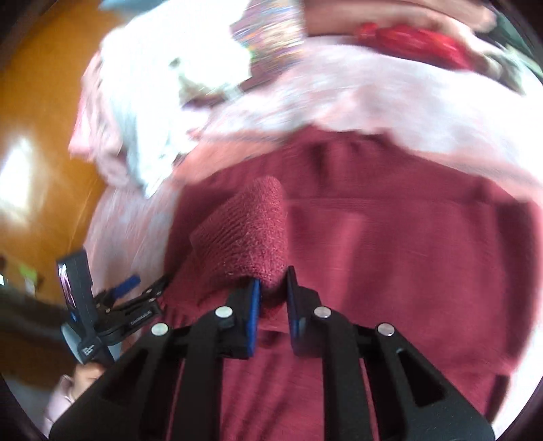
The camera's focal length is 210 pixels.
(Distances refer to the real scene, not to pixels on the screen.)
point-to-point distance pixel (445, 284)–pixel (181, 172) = 44 centimetres.
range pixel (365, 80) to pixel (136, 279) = 53 centimetres.
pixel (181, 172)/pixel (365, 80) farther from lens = Pixel (181, 172).
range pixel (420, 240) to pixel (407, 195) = 5 centimetres.
